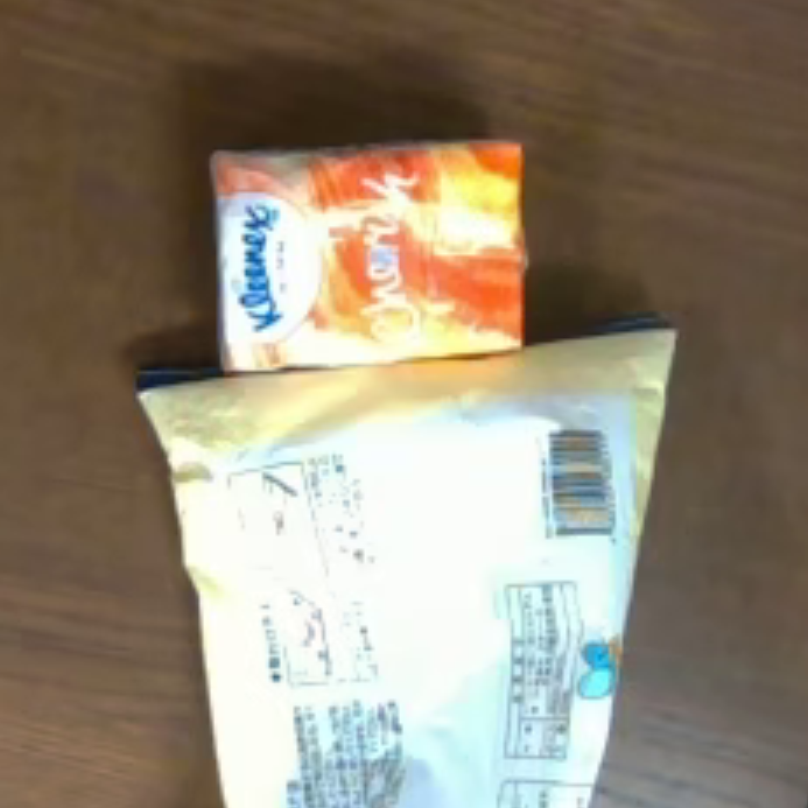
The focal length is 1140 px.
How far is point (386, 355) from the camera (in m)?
0.28
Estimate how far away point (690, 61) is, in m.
0.29
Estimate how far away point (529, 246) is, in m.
0.30
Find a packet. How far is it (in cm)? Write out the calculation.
Pixel: (372, 232)
Edges: (220, 263), (520, 247)
Apparent span = √((520 − 220)² + (263 − 247)²) = 300 px
Actual span ≈ 7.2 cm
Distance from the camera = focal length × actual span / apparent span = 1140 × 7.2 / 300 = 27.4 cm
